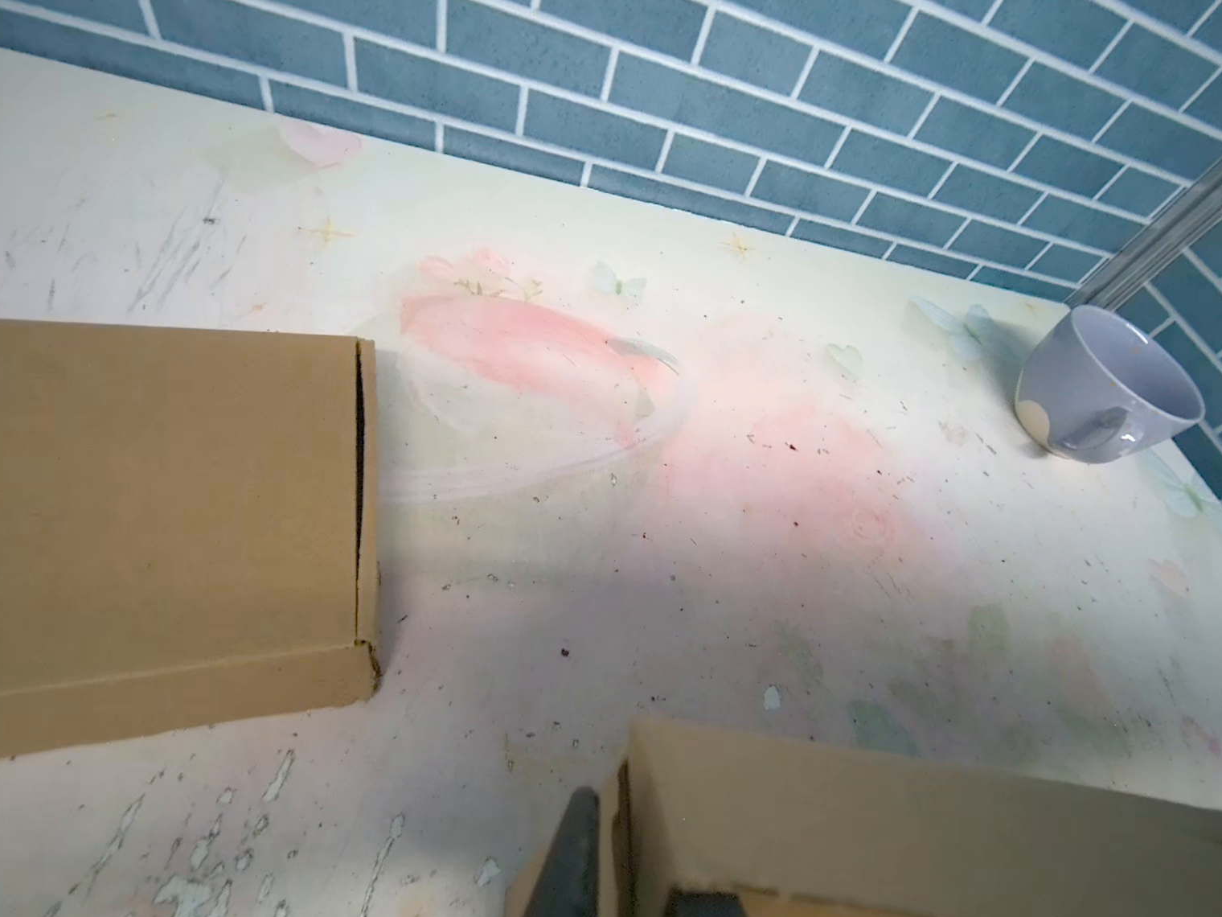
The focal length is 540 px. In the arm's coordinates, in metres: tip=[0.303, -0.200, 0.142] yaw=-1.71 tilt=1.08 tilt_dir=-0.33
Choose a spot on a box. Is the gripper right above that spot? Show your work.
Box: pixel (129, 569)
Spot straight below the gripper: (499, 848)
Error right in the image ≈ -0.137 m
Error up in the image ≈ 0.074 m
Image right, in the arm's axes = (cos(yaw), sin(yaw)) = (cos(-1.71), sin(-1.71)) = (-0.139, -0.990)
Image up, in the arm's axes = (-sin(yaw), cos(yaw)) = (0.990, -0.139)
Move = error right * image right + error up * image up = -0.137 * (-0.139, -0.990) + 0.074 * (0.990, -0.139) = (0.092, 0.125) m
New position = tip + move = (0.303, -0.200) + (0.092, 0.125) = (0.395, -0.075) m
Length of the move = sqrt(0.092^2 + 0.125^2) = 0.155 m
Lined up (within 0.02 m)? 0.155 >= 0.02, so no
